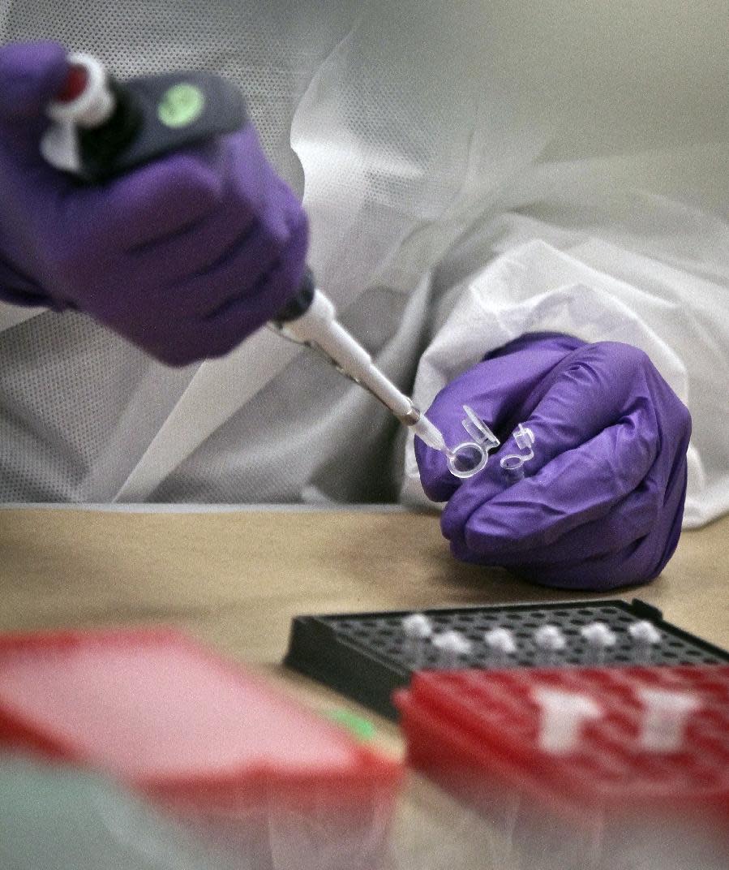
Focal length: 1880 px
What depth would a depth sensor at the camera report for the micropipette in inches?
approx. 27.8 inches
